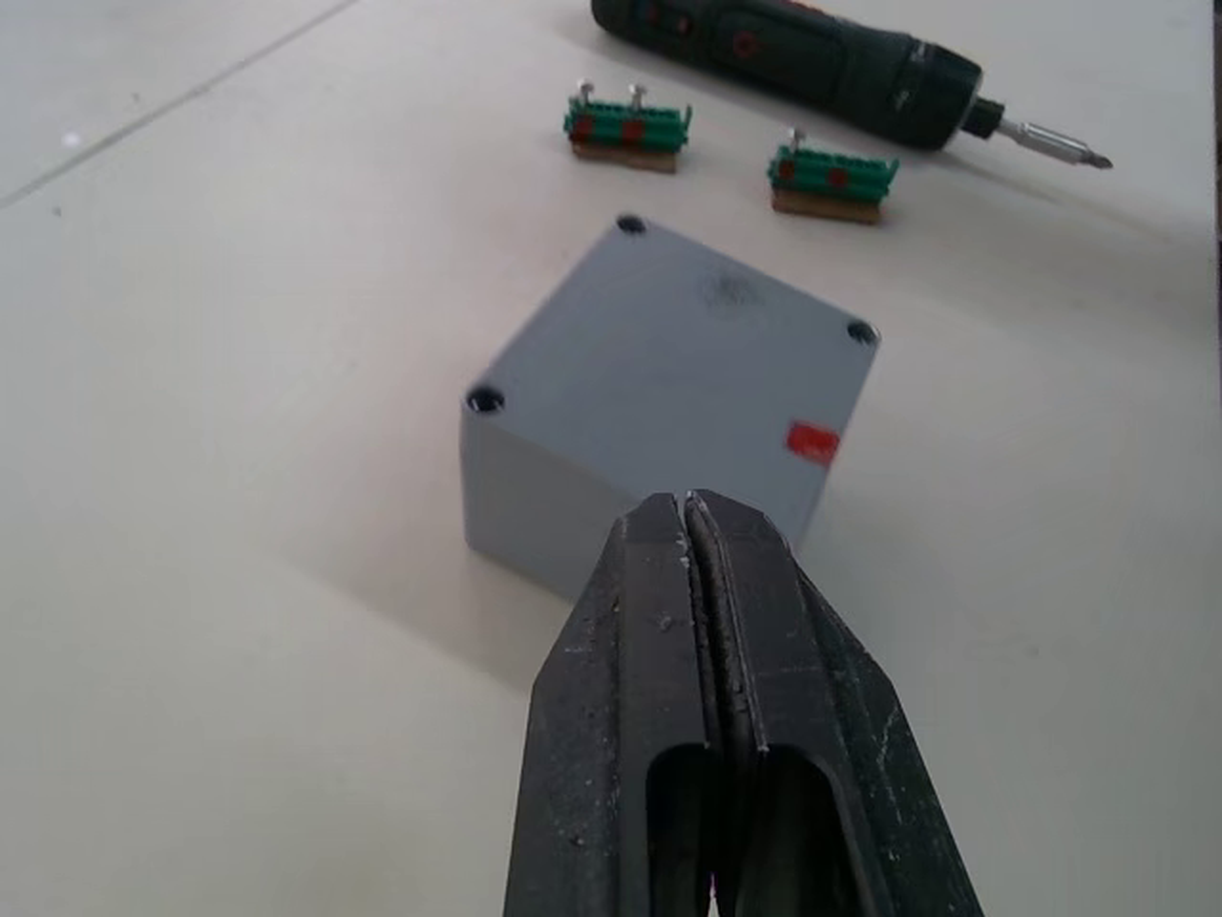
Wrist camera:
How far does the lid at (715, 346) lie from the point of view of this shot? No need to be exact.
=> Approximately 17 centimeters
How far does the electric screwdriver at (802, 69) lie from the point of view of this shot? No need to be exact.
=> Approximately 31 centimeters
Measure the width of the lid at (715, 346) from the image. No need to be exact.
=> Approximately 7 centimeters
